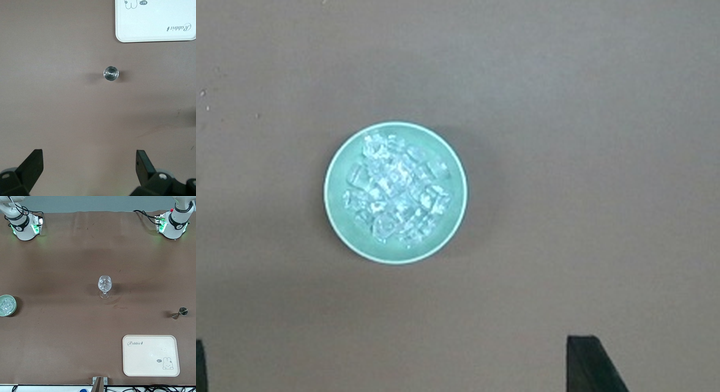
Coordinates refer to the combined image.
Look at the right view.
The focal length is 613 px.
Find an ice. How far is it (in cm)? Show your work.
Location: (395, 192)
Opposite edges: (350, 170), (443, 214)
Apparent size = √((443 - 350)² + (214 - 170)²) = 103 px
Physical size ≈ 10.1 cm
Distance from the camera = focal length × physical size / apparent size = 613 × 10.1 / 103 = 60.1 cm
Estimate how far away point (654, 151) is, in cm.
63.7
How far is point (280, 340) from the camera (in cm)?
63.0
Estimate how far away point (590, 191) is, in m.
0.636
